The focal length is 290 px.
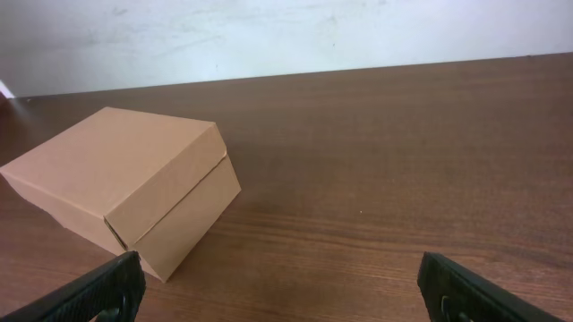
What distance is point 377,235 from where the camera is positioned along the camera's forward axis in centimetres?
27.7

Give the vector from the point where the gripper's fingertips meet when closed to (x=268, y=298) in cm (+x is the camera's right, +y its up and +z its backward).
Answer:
(-1.3, -8.4, -15.4)

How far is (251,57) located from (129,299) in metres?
0.597

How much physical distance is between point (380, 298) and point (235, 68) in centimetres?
55.3

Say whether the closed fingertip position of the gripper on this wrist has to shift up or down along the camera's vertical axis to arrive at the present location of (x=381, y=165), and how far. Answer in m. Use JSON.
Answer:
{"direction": "up", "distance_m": 0.029}

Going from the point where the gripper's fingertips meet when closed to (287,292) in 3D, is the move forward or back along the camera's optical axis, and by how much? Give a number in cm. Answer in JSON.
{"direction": "forward", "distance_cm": 15.5}

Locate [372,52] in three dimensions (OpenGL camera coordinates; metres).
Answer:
(0.171, 0.207, -0.557)

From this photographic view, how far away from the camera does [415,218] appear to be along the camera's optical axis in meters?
0.285

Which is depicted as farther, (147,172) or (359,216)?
(359,216)

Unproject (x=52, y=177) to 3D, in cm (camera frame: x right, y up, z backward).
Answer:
(-21.7, -1.6, -26.9)

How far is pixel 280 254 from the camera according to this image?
0.280 meters

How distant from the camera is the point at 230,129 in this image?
487mm

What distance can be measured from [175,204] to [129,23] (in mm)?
557

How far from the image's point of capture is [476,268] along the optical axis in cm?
23.6

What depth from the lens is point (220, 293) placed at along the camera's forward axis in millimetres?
260

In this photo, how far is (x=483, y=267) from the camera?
23.6 centimetres

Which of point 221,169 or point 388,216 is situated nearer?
point 388,216

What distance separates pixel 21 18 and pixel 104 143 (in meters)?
0.671

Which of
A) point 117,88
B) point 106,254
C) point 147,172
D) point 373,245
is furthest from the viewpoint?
point 117,88

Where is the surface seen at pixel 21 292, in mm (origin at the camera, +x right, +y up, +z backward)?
(-273, -138, -300)

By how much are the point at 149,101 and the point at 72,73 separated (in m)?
0.302

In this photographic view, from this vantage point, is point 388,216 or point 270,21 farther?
point 270,21

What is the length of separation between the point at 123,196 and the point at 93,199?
0.028 m

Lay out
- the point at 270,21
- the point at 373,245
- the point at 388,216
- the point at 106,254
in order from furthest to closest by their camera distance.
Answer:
the point at 270,21 > the point at 106,254 > the point at 388,216 > the point at 373,245

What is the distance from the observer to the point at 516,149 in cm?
33.2

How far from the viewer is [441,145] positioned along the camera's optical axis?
36.2 centimetres

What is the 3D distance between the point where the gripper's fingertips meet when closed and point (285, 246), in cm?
19.8
